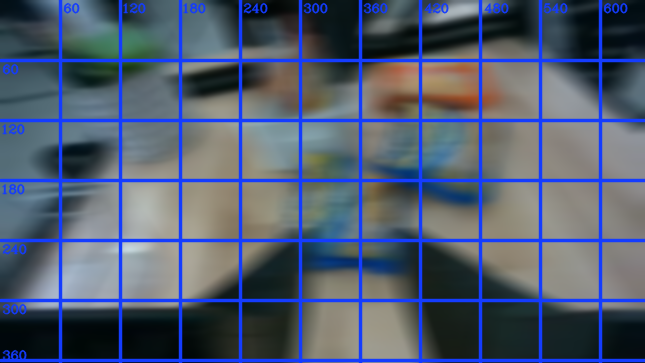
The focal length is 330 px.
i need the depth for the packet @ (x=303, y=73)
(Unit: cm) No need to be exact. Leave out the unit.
44
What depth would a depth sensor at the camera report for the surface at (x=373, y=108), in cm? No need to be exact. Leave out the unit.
49
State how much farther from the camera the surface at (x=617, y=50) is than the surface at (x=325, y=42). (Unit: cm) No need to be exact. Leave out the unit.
36
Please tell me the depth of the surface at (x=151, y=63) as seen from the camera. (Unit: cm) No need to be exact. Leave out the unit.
43
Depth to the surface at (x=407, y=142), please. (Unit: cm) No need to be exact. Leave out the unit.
38
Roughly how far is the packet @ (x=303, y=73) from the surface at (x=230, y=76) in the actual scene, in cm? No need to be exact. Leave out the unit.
22
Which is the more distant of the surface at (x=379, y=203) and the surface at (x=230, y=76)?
surface at (x=230, y=76)
